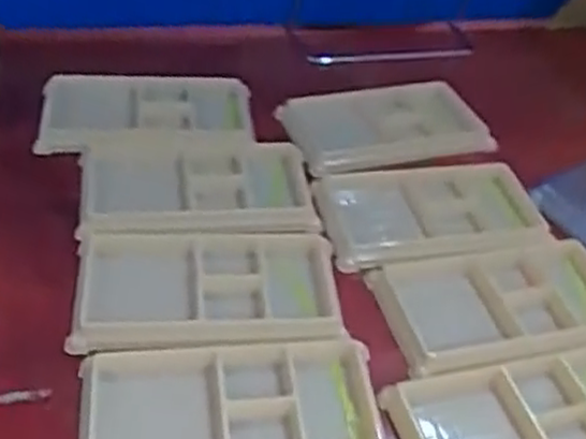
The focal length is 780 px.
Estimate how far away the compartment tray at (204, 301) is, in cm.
41.3
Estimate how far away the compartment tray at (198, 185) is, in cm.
47.3
